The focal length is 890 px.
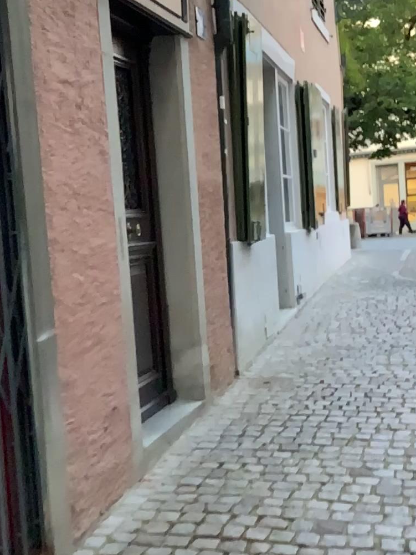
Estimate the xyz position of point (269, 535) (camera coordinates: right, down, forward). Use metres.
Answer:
(0.22, 0.92, 3.17)

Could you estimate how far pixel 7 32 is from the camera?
2.97 metres

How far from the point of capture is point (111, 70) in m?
4.02

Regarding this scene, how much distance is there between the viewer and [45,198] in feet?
10.1

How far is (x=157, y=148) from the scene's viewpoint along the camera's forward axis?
15.7 ft

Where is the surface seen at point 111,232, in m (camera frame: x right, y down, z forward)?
(-0.41, -0.19, 3.76)

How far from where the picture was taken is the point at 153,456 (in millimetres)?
4097

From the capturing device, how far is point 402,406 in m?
4.69

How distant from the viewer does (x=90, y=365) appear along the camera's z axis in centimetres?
344

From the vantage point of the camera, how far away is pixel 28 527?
306 centimetres

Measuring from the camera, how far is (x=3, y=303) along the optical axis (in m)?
2.92
